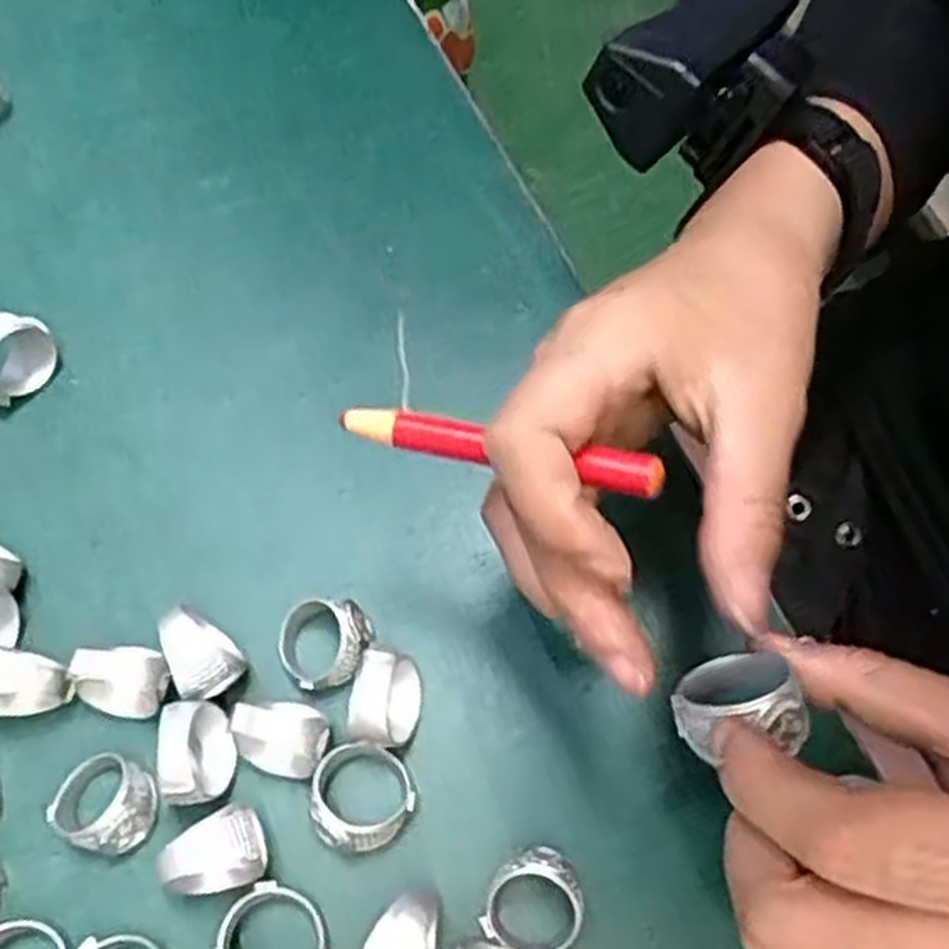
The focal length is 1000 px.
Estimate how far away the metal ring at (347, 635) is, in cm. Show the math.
Opposite edges: (278, 639), (372, 639)
Actual size ≈ 2.6 cm
Size in pixels = 372 - 278 = 94 px
Distance = focal length · actual size / size in pixels = 1000 · 2.6 / 94 = 27.7 cm
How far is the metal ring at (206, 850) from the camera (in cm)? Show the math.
Opposite edges: (158, 857), (268, 857)
Actual size ≈ 2.8 cm
Size in pixels = 268 - 158 = 110 px
Distance = focal length · actual size / size in pixels = 1000 · 2.8 / 110 = 25.5 cm
